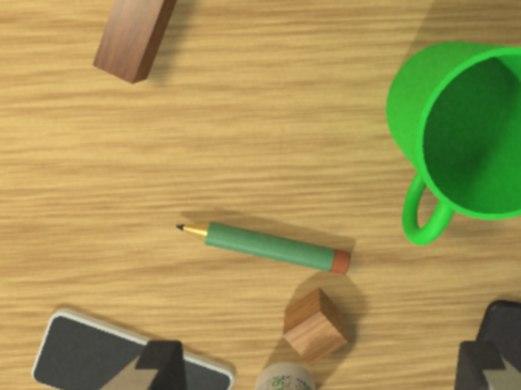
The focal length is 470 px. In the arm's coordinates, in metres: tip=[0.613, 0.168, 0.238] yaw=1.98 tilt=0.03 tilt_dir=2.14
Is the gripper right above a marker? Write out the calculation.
Marker: at (269, 246)
Spot straight below the gripper: (313, 156)
Offset right in the image ≈ -0.030 m
Offset up in the image ≈ -0.060 m
Image right, in the arm's axes = (cos(yaw), sin(yaw)) = (cos(1.98), sin(1.98)) = (-0.398, 0.917)
Image up, in the arm's axes = (-sin(yaw), cos(yaw)) = (-0.917, -0.398)
Move = offset right * image right + offset up * image up = -0.030 * (-0.398, 0.917) + (-0.060) * (-0.917, -0.398) = (0.067, -0.004) m
Goal = tip + move = (0.613, 0.168) + (0.067, -0.004) = (0.680, 0.164) m
Distance to move = sqrt(0.067^2 + (-0.004)^2) = 0.067 m
Lined up (within 0.02 m)? 0.067 >= 0.02, so no
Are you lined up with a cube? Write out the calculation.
Cube: at (315, 326)
Spot straight below the gripper: (313, 156)
Offset right in the image ≈ 0.001 m
Offset up in the image ≈ -0.113 m
Image right, in the arm's axes = (cos(yaw), sin(yaw)) = (cos(1.98), sin(1.98)) = (-0.398, 0.917)
Image up, in the arm's axes = (-sin(yaw), cos(yaw)) = (-0.917, -0.398)
Move = offset right * image right + offset up * image up = 0.001 * (-0.398, 0.917) + (-0.113) * (-0.917, -0.398) = (0.103, 0.046) m
Goal = tip + move = (0.613, 0.168) + (0.103, 0.046) = (0.716, 0.214) m
Distance to move = sqrt(0.103^2 + 0.046^2) = 0.113 m
Lined up (within 0.02 m)? 0.113 >= 0.02, so no
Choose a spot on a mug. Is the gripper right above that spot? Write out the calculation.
Mug: at (485, 131)
Spot straight below the gripper: (313, 156)
Offset right in the image ≈ 0.116 m
Offset up in the image ≈ 0.018 m
Image right, in the arm's axes = (cos(yaw), sin(yaw)) = (cos(1.98), sin(1.98)) = (-0.398, 0.917)
Image up, in the arm's axes = (-sin(yaw), cos(yaw)) = (-0.917, -0.398)
Move = offset right * image right + offset up * image up = 0.116 * (-0.398, 0.917) + 0.018 * (-0.917, -0.398) = (-0.063, 0.099) m
Goal = tip + move = (0.613, 0.168) + (-0.063, 0.099) = (0.550, 0.267) m
Distance to move = sqrt((-0.063)^2 + 0.099^2) = 0.117 m
Lined up (within 0.02 m)? 0.117 >= 0.02, so no
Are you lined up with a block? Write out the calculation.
Block: at (137, 21)
Spot straight below the gripper: (313, 156)
Offset right in the image ≈ -0.099 m
Offset up in the image ≈ 0.086 m
Image right, in the arm's axes = (cos(yaw), sin(yaw)) = (cos(1.98), sin(1.98)) = (-0.398, 0.917)
Image up, in the arm's axes = (-sin(yaw), cos(yaw)) = (-0.917, -0.398)
Move = offset right * image right + offset up * image up = -0.099 * (-0.398, 0.917) + 0.086 * (-0.917, -0.398) = (-0.039, -0.125) m
Goal = tip + move = (0.613, 0.168) + (-0.039, -0.125) = (0.574, 0.043) m
Distance to move = sqrt((-0.039)^2 + (-0.125)^2) = 0.131 m
Lined up (within 0.02 m)? 0.131 >= 0.02, so no
